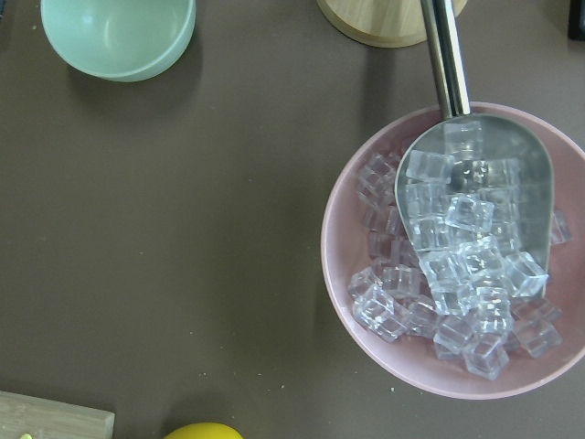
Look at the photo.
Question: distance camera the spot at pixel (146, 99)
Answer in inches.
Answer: 16 in or so.

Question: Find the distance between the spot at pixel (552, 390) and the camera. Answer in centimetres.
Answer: 37 cm.

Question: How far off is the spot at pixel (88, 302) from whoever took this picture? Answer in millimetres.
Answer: 408 mm.

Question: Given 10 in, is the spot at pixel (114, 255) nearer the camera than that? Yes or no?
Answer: no

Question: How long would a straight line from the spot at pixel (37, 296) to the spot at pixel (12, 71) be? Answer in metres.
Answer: Estimated: 0.23 m.

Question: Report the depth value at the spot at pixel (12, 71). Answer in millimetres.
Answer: 425 mm.

